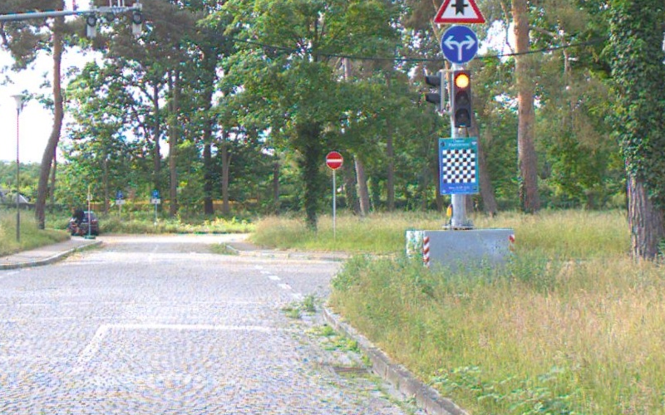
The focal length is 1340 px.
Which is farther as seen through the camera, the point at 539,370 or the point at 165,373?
the point at 165,373

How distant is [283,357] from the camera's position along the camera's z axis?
558 inches

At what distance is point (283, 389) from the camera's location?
11.6 metres

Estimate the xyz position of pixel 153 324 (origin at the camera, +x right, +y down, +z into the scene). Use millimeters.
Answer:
(-2369, 1478, 17590)

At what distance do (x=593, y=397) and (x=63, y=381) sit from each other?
17.1 feet

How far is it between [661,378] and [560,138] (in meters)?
45.2

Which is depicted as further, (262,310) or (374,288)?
(262,310)

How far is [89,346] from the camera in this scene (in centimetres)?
1470

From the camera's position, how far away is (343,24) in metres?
53.8

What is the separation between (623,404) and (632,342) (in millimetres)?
695

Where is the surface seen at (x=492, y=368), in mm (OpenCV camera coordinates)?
(1271, 1225, 10852)

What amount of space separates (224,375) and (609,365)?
4.60 m

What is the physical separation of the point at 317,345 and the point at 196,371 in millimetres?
3221

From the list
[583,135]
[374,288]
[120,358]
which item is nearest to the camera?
[120,358]

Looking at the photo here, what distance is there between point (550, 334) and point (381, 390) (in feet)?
8.66

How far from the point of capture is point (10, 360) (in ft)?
43.9

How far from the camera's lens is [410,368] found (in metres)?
13.0

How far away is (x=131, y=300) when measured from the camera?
22.0 m

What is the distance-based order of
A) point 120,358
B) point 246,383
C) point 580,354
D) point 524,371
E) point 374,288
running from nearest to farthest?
point 580,354 → point 524,371 → point 246,383 → point 120,358 → point 374,288

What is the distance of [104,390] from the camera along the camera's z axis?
1113cm

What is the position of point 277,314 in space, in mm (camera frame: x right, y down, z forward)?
(-819, 1520, 19879)

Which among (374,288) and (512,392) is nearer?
(512,392)

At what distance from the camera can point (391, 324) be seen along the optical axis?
52.0 ft
